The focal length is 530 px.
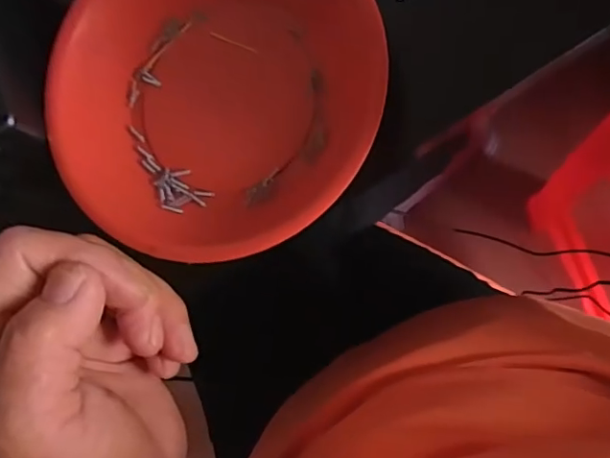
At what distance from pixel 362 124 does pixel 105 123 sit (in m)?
0.159

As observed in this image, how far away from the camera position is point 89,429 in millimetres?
179

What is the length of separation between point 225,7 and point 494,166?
30.75 inches

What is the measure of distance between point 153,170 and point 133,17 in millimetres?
95

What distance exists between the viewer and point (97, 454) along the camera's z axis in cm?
18.0

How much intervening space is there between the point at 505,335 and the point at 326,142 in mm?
152

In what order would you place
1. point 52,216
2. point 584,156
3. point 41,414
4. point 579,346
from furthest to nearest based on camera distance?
point 584,156, point 52,216, point 579,346, point 41,414

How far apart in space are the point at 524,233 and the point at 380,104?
762mm

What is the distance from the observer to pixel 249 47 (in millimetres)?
352

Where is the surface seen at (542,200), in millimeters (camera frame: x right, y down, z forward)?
(419, -52, 897)

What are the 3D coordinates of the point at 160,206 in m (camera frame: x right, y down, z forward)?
(-0.080, -0.010, 0.339)

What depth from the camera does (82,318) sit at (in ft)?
0.597

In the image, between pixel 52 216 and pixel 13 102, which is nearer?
pixel 13 102

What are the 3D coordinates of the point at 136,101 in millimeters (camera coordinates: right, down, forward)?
(-97, -73, 365)

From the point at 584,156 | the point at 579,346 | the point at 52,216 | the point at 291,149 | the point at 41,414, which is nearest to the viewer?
the point at 41,414

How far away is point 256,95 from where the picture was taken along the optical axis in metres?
0.343

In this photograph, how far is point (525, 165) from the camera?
0.918m

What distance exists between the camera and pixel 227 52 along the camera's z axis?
1.163ft

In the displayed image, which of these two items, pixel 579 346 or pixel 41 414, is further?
pixel 579 346

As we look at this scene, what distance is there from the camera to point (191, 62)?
0.359 metres

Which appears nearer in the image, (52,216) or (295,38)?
(295,38)

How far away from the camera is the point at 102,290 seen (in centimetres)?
18.9

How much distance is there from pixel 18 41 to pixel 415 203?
728 millimetres
